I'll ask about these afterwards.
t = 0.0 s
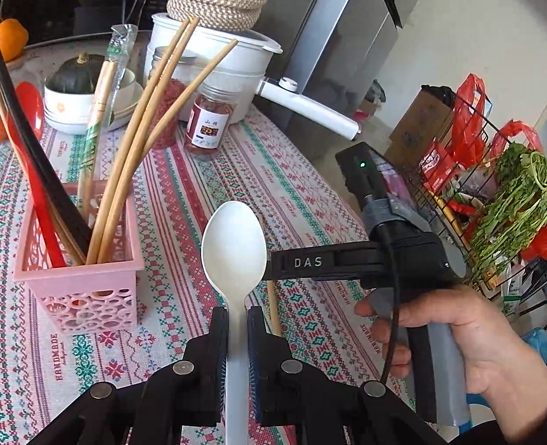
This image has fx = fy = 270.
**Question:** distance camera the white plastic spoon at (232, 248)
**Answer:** About 14.7 centimetres

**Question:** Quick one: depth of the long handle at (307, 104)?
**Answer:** About 47.2 centimetres

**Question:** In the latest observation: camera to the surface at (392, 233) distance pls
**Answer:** About 16.2 centimetres

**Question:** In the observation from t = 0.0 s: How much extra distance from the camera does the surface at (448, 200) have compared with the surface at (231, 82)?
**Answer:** About 6.9 centimetres

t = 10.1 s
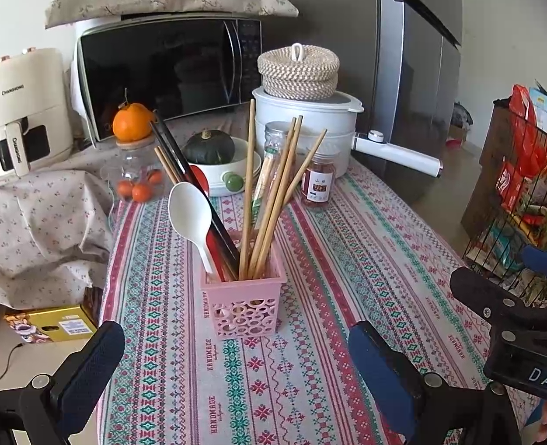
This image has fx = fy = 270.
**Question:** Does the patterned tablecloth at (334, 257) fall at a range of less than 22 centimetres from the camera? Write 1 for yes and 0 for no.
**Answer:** 0

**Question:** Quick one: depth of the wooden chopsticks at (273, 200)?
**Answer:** About 27.3 centimetres

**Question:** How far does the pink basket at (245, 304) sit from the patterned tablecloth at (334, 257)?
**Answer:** About 20.2 centimetres

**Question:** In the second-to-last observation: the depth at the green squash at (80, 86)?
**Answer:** About 27.1 centimetres

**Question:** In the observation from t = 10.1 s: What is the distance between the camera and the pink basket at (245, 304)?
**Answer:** About 24.9 centimetres

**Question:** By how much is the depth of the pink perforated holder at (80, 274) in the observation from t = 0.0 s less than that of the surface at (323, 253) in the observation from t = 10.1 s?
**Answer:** 30.4 centimetres

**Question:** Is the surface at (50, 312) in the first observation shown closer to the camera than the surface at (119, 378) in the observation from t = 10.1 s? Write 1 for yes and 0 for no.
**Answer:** 1

